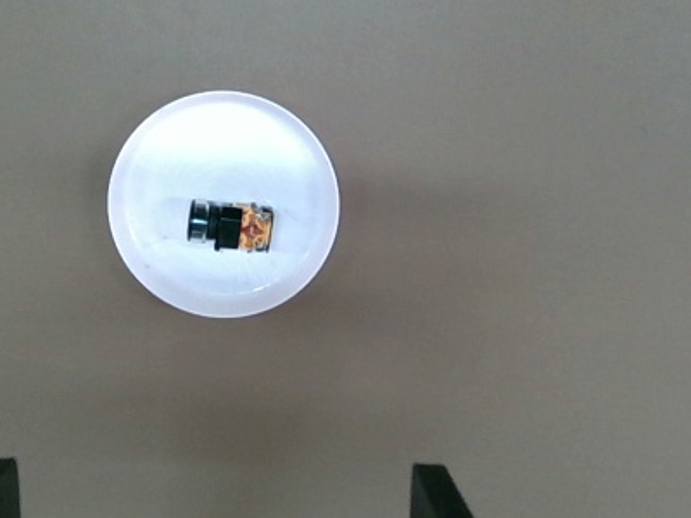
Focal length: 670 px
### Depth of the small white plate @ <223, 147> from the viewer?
54 cm.

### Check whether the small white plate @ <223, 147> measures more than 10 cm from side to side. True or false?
True.

